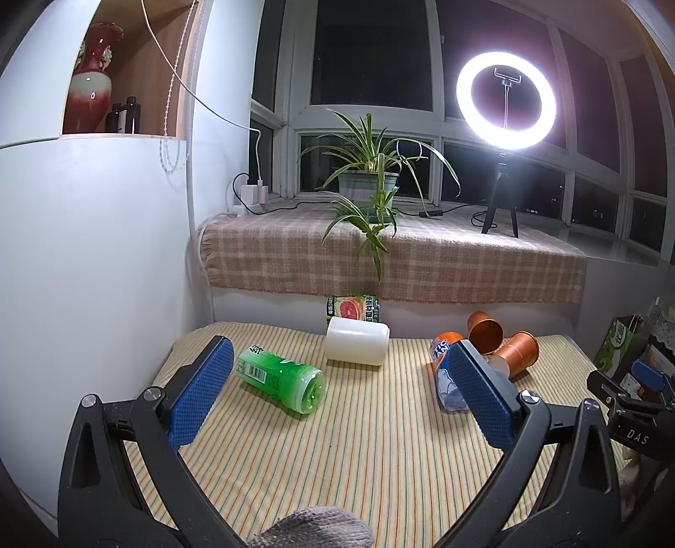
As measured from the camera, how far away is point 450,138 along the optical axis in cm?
104.0

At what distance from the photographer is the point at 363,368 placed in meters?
0.400

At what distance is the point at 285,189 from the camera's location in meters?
1.175

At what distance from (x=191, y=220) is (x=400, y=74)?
3.730 ft

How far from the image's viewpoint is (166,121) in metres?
0.407

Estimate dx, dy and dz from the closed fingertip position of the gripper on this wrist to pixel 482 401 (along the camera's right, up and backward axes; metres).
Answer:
(0.052, -0.013, 0.058)

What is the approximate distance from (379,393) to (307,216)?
455mm

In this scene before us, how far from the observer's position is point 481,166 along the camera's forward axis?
1.099m

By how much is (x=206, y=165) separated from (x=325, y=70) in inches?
35.57

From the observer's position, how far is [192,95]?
395mm

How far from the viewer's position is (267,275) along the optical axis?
0.515 metres

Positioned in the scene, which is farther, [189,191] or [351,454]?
[189,191]

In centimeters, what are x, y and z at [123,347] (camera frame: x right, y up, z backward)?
(-35.6, -13.5, -30.5)

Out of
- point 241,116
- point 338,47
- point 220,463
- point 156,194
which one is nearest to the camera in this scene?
point 220,463

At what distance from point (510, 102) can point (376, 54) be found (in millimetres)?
861

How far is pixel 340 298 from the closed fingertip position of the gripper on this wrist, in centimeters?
35.4

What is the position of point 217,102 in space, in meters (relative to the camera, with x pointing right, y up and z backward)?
(-0.299, 0.404, -0.496)

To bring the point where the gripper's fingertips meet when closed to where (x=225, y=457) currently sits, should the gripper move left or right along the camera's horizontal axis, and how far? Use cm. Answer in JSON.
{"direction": "left", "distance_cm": 13.2}

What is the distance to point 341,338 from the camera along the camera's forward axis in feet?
1.275

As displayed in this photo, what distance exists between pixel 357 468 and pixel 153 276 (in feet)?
1.476

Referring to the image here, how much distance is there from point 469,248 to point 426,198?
0.800m

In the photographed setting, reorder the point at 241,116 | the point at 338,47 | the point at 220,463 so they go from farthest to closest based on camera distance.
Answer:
1. the point at 338,47
2. the point at 241,116
3. the point at 220,463

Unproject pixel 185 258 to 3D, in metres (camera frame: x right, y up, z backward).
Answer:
(-0.330, 0.017, -0.494)

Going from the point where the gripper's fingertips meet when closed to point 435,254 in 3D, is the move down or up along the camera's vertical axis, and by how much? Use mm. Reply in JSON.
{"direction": "up", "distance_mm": 57}

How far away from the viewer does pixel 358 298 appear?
47.7cm

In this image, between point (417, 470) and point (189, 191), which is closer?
point (417, 470)

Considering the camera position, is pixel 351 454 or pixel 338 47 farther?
pixel 338 47
